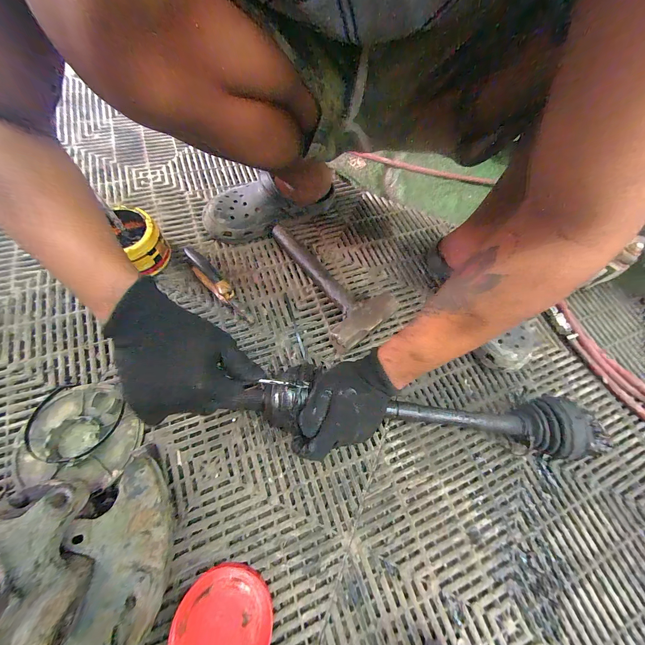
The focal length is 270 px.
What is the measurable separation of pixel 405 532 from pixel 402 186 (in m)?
0.662

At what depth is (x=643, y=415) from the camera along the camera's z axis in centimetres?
43.1

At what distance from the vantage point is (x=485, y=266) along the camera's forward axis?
238 millimetres

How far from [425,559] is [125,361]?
413 millimetres

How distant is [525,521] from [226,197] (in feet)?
2.231

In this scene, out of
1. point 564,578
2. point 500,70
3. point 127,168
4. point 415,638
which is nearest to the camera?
point 500,70

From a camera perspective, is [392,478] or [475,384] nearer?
[392,478]

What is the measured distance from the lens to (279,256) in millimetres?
508

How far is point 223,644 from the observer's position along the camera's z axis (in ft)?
0.928

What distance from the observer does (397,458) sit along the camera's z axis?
0.387 metres

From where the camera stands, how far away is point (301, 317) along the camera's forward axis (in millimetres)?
467

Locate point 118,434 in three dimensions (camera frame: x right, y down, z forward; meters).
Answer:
(-0.264, 0.144, 0.350)

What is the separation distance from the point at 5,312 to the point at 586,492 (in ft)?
2.897

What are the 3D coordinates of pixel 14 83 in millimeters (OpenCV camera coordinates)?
(-256, -199, 226)

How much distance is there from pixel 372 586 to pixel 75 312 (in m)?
0.555

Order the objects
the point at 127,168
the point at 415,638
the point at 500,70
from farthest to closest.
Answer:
the point at 127,168 > the point at 415,638 > the point at 500,70

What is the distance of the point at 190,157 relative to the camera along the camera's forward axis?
1.913 ft

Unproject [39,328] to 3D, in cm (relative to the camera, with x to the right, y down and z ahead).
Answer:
(-41.3, 0.9, 39.6)

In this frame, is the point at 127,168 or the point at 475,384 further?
the point at 127,168

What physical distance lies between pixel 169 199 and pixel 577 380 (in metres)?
0.803

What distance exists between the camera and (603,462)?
1.350 ft

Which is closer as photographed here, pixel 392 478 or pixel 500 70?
pixel 500 70

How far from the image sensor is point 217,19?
172 mm
